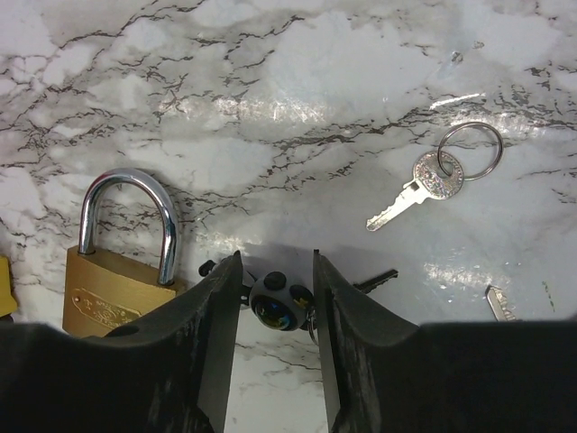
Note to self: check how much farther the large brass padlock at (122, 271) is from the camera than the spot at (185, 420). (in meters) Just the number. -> 0.100
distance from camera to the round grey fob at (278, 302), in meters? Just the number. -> 0.144
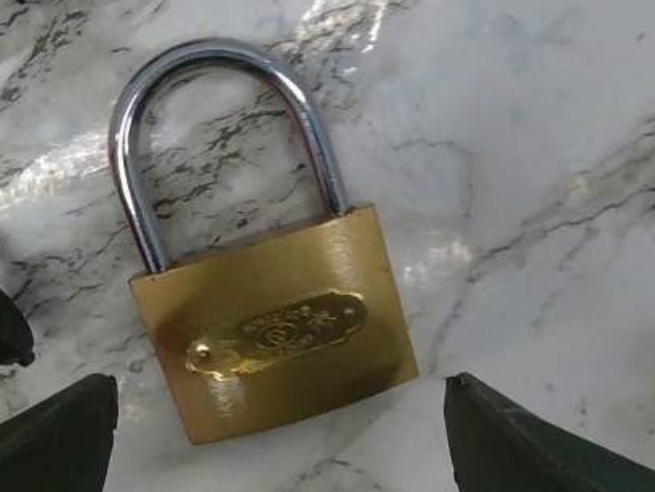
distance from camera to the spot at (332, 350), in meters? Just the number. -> 0.165
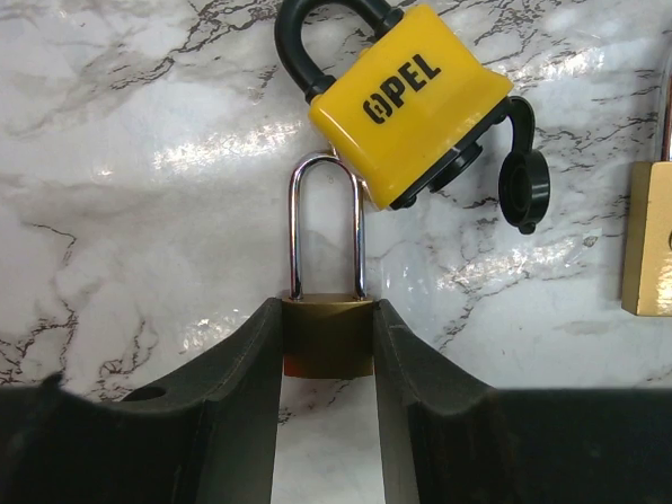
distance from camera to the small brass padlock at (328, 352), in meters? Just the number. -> 0.142
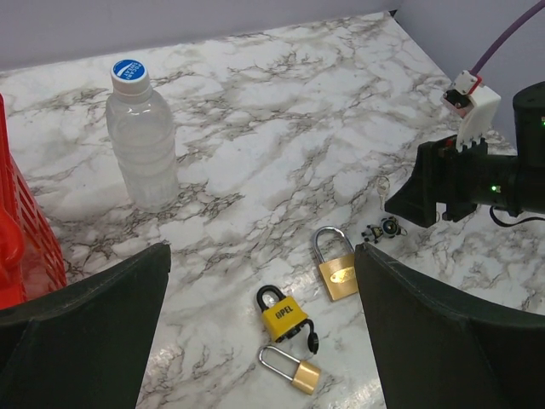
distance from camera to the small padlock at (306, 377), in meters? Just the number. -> 0.374
